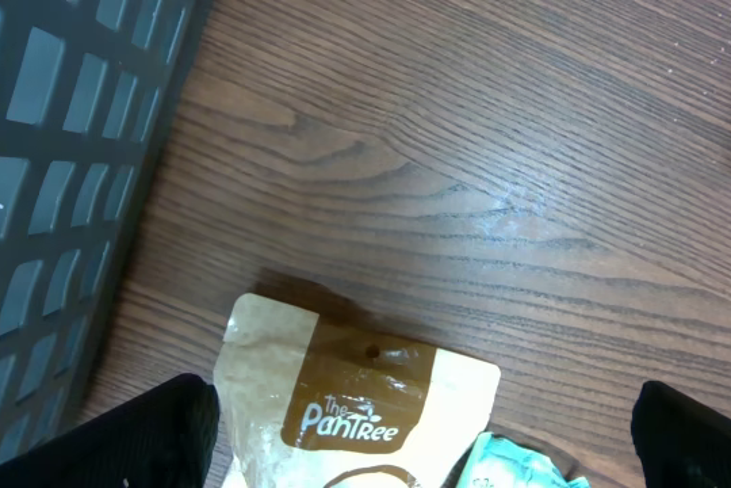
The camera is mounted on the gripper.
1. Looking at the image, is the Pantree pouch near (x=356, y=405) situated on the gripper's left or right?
left
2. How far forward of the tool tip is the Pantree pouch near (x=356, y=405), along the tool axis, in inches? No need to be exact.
~4 inches
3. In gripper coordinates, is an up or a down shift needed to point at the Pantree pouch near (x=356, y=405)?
down
